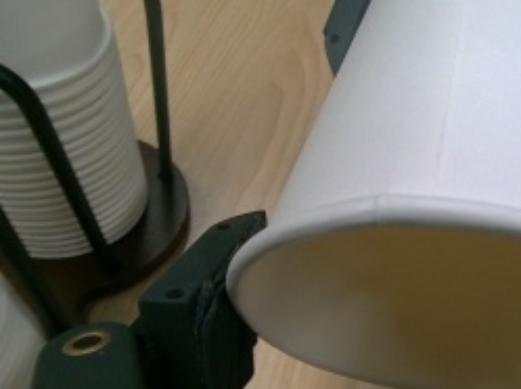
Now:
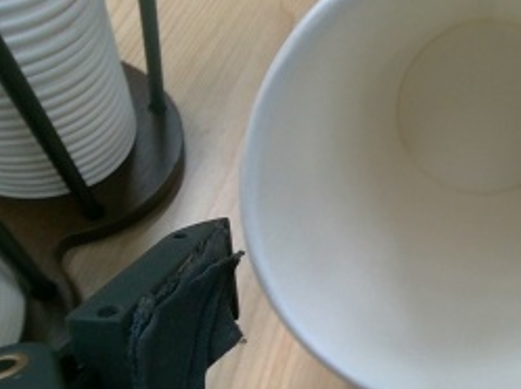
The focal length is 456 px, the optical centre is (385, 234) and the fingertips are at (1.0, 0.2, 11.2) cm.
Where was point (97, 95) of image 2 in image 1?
[117, 167]
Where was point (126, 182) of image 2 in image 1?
[139, 242]
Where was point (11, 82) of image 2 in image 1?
[55, 159]
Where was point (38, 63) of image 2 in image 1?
[75, 142]
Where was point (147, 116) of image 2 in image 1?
[157, 183]
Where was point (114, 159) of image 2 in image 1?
[129, 221]
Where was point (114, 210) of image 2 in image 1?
[128, 266]
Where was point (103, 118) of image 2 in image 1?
[122, 186]
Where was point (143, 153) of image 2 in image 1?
[153, 216]
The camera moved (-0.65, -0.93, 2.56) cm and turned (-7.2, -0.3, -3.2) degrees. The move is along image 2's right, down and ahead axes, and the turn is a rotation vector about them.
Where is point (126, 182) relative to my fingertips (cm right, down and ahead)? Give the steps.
In image 1: (139, 242)
Lens distortion: small
With the camera's turn undone = (139, 242) rotated by (7.2, 0.3, 3.2) degrees = (142, 171)
Parallax in x = 142 - 126 = 16 px
Pixels from centre = 142 - 385 = -243 px
Depth = (focal length * move right - pixels from centre * move ahead) / parallax = (456 * (-0.65) - (-243) * 2.56) / 16 = (-296.4 - (-622.08)) / 16 = 325.68 / 16 = 20.4 cm
Right of the camera = (x - centre x) * depth / focal length = (126 - 385) * 20.4 / 456 = -11.6 cm
Down from the camera = (y - centre y) * depth / focal length = (182 - 234) * 20.4 / 456 = -2.3 cm
Offset = (right, down, depth) - fingertips = (-11.6, -2.3, 20.4) - (1.0, 0.2, 11.2) = (-12.6, -2.5, 9.2) cm
Is that point where the fingertips would close? no
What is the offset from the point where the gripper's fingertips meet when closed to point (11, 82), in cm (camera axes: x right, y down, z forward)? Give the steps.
In image 1: (55, 159)
Lens distortion: small
With the camera's turn undone = (55, 159) rotated by (7.2, 0.3, 3.2) degrees = (55, 80)
Parallax in x = 55 - 11 = 44 px
Pixels from centre = 55 - 385 = -330 px
Depth = (focal length * move right - pixels from centre * move ahead) / parallax = (456 * (-0.65) - (-330) * 2.56) / 44 = (-296.4 - (-844.8)) / 44 = 548.4 / 44 = 12.5 cm
Right of the camera ~ -10.4 cm
Down from the camera ~ -4.2 cm
Offset = (right, down, depth) - fingertips = (-10.4, -4.2, 12.5) - (1.0, 0.2, 11.2) = (-11.4, -4.4, 1.3) cm
Is that point where the fingertips would close? no
